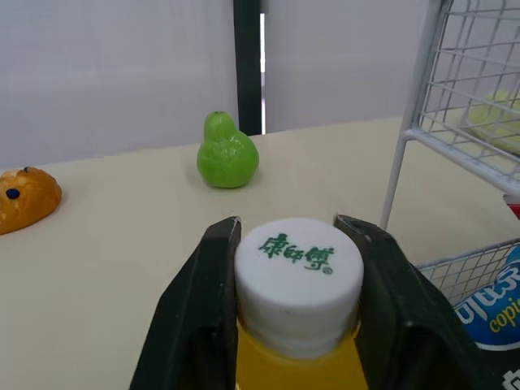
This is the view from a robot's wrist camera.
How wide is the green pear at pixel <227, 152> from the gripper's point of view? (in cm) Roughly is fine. 7 cm
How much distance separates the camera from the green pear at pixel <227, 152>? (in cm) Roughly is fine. 36 cm
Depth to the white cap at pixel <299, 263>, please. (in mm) 70 mm
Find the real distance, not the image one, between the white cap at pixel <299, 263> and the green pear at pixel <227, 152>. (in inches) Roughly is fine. 12 in
